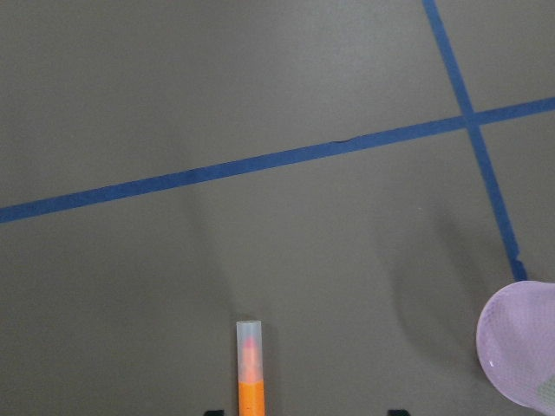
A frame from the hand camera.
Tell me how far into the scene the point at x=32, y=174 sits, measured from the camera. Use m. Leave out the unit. 0.270
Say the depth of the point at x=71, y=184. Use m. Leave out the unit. 0.270
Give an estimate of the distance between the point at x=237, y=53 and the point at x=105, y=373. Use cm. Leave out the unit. 23.4
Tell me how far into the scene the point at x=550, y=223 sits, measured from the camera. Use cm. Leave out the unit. 28.6
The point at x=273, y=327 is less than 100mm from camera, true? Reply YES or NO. NO.
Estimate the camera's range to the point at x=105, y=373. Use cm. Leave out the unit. 25.4
